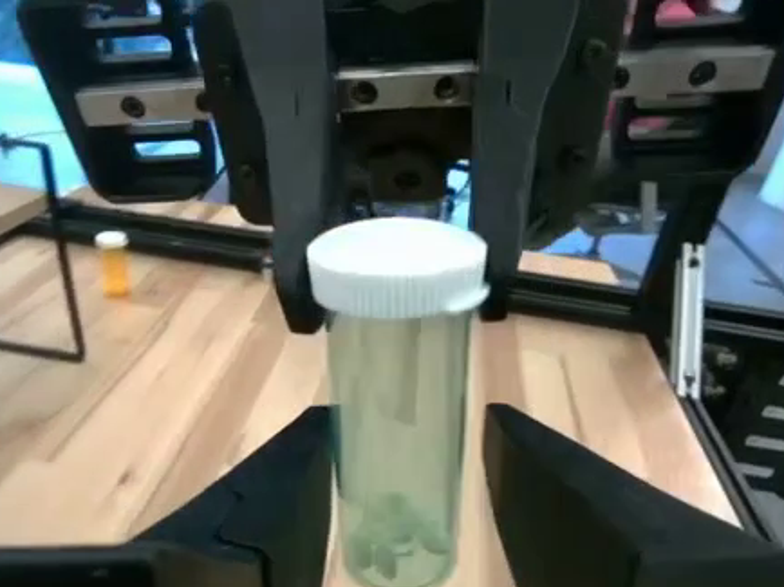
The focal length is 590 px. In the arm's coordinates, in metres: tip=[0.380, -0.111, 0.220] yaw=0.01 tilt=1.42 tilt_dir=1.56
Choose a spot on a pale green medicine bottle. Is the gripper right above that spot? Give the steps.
Pale green medicine bottle: pixel (394, 268)
Going straight down, the gripper lands at: (408, 432)
Offset right in the picture ≈ -0.010 m
Offset up in the picture ≈ -0.014 m (measured in the arm's xy plane; from this camera angle, the point appears above the landing spot)
Picture right, in the arm's axes = (cos(yaw), sin(yaw)) = (cos(0.01), sin(0.01)) = (1.000, 0.010)
Picture up, in the arm's axes = (-sin(yaw), cos(yaw)) = (-0.010, 1.000)
Move = offset right × picture right + offset up × picture up = -0.010 × (1.000, 0.010) + (-0.014) × (-0.010, 1.000) = (-0.010, -0.014) m
Target = tip + move = (0.380, -0.111) + (-0.010, -0.014) = (0.370, -0.125) m
Length of the move = √((-0.010)² + (-0.014)²) = 0.017 m
Lined up (within 0.02 m)? 0.017 < 0.02, so yes
